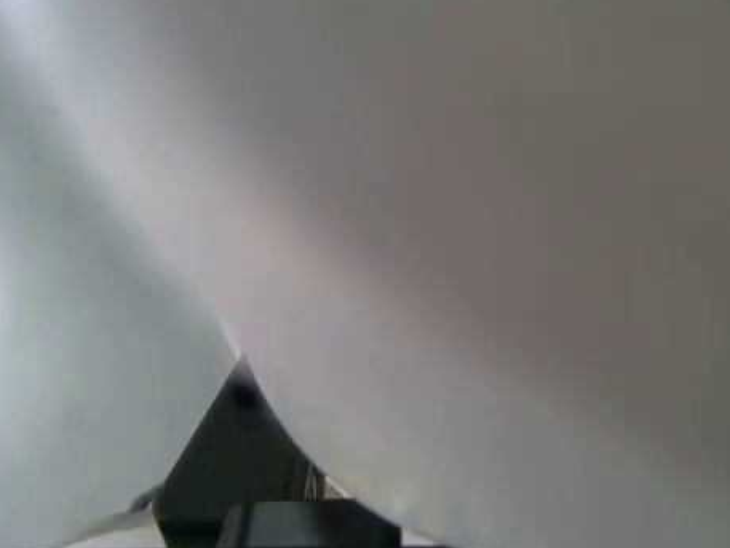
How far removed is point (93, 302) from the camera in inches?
59.08

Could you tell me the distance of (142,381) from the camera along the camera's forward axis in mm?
1320

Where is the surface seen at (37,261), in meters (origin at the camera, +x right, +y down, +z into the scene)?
(-0.965, -0.038, 1.649)

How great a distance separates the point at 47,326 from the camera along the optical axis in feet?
4.933

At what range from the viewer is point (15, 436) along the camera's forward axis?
4.423 ft

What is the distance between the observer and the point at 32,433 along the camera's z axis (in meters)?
1.339

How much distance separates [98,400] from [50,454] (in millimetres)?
152

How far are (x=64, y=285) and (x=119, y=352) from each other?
0.335 meters

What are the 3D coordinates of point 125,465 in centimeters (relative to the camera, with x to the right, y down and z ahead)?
(-52.9, 42.8, 121.7)

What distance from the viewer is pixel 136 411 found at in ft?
4.211

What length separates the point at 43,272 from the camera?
1619mm

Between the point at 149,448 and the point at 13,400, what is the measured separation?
1.479ft

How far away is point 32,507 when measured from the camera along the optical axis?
1.240m

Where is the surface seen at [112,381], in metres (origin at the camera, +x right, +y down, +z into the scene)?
(-0.616, 0.264, 1.351)

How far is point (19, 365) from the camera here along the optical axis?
146.0 centimetres
